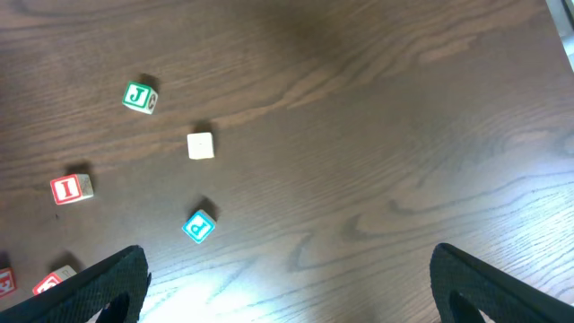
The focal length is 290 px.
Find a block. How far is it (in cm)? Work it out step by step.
Location: (73, 189)
Edges: (68, 176), (75, 201)
Apparent size = √((75 − 68)² + (201 − 176)²) = 26 px
Actual size ≈ 3.2 cm
Distance from the camera = focal length × actual size / apparent size = 290 × 3.2 / 26 = 35.7 cm
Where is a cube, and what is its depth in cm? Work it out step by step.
Location: (200, 225)
Edges: (190, 236), (208, 216)
Apparent size = √((208 − 190)² + (236 − 216)²) = 27 px
Actual size ≈ 3.3 cm
Distance from the camera = focal length × actual size / apparent size = 290 × 3.3 / 27 = 35.4 cm
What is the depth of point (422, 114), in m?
0.458
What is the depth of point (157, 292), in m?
0.384
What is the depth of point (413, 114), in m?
0.456
